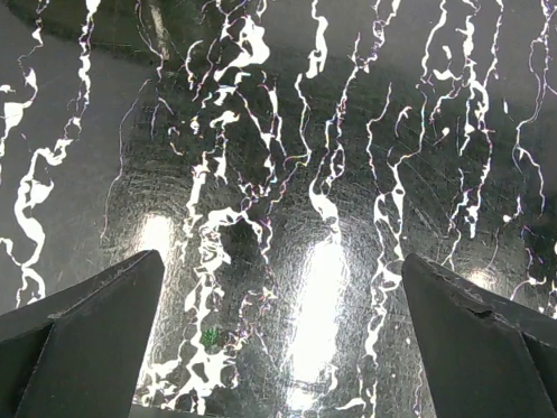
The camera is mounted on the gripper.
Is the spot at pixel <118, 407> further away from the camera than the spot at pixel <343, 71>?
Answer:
No
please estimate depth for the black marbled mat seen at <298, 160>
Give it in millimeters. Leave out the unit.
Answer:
347
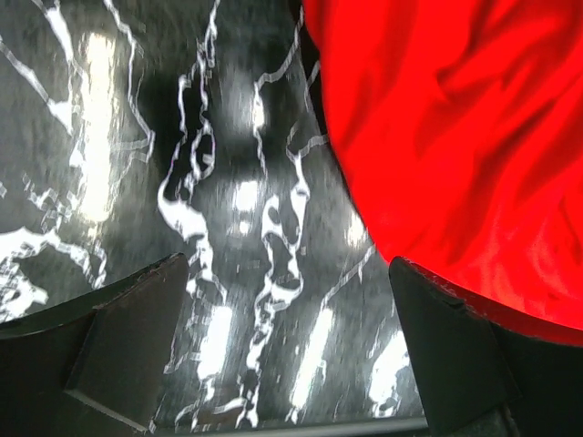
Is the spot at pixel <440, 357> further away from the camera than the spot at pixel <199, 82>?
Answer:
No
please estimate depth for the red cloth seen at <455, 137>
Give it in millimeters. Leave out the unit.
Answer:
178
